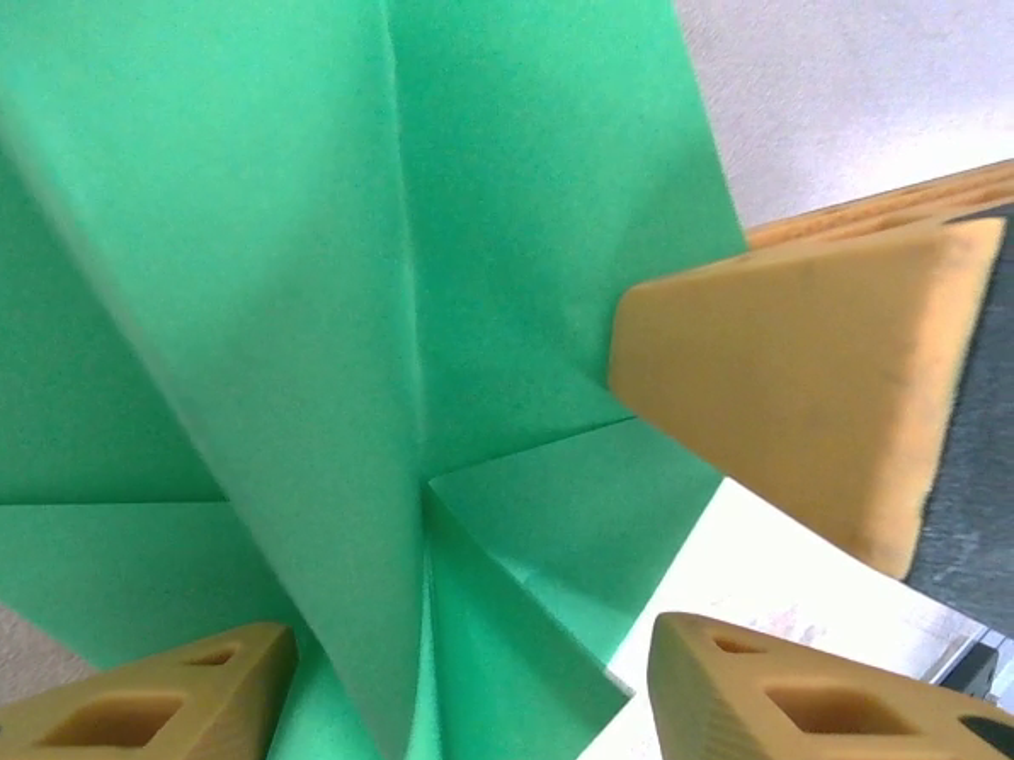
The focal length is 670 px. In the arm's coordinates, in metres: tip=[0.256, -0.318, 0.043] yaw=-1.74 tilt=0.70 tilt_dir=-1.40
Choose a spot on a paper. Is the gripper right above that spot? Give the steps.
Paper: pixel (361, 225)
Going straight down, the gripper lands at: (468, 645)
Error right in the image ≈ -0.009 m
Error up in the image ≈ 0.058 m
Image right, in the arm's axes = (cos(yaw), sin(yaw)) = (cos(-1.74), sin(-1.74)) = (-0.168, -0.986)
Image up, in the arm's axes = (-sin(yaw), cos(yaw)) = (0.986, -0.168)
Move = error right × image right + error up × image up = -0.009 × (-0.168, -0.986) + 0.058 × (0.986, -0.168) = (0.059, -0.001) m
New position = tip + move = (0.256, -0.318) + (0.059, -0.001) = (0.315, -0.319) m
Distance to move = √(0.059² + (-0.001)²) = 0.059 m
Lined up (within 0.02 m)? 0.059 ≥ 0.02, so no
